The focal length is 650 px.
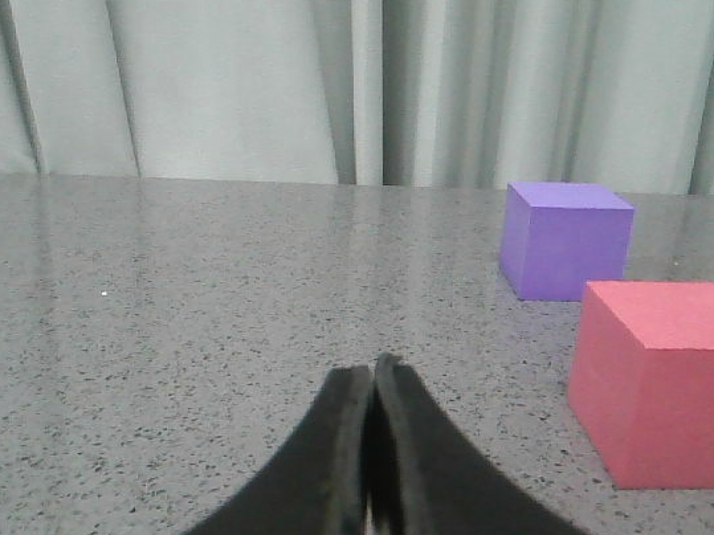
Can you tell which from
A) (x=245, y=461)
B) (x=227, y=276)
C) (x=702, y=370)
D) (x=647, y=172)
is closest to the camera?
(x=702, y=370)

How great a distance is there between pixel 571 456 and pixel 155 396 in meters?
0.178

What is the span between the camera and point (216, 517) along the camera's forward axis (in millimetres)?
68

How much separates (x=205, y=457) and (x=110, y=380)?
7.8 centimetres

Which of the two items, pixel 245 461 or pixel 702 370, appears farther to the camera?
pixel 245 461

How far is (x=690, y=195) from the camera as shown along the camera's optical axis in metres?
0.643

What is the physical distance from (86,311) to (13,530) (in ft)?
0.552

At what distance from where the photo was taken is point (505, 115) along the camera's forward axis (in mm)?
638

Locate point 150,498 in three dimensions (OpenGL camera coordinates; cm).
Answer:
(-7.3, -8.1, -23.4)

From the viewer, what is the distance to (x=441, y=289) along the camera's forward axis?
1.353 ft

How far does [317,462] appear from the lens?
0.261ft

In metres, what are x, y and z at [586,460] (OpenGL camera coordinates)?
(0.090, -0.076, -0.258)

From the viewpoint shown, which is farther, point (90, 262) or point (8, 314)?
point (90, 262)

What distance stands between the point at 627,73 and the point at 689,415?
455 mm

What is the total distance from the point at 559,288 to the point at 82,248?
324 mm

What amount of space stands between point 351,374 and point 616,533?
162mm

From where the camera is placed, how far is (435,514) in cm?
6.7

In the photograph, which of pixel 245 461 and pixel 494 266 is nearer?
pixel 245 461

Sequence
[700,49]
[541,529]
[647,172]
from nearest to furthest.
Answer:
[541,529] < [700,49] < [647,172]

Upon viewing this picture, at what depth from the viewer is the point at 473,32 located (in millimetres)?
620

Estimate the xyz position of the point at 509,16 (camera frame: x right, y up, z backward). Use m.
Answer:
(0.143, 0.236, -0.611)

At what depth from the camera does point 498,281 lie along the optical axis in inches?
16.77

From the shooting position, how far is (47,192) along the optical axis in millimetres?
589
